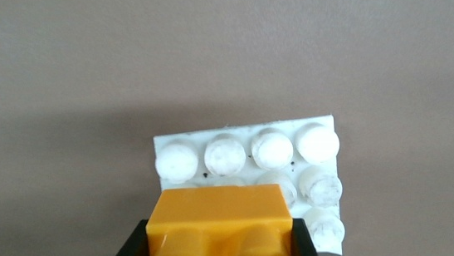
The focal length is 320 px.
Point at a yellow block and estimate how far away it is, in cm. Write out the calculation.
Pixel: (221, 233)
Edges: (149, 248), (290, 243)
Apparent span = sqrt((290 - 149)^2 + (248 - 243)^2) = 141 px
Actual span: about 6.0 cm
Depth = focal length * actual span / apparent span = 320 * 6.0 / 141 = 13.6 cm
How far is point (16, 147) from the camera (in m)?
0.22
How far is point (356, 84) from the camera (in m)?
0.23
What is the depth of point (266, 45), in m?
0.22
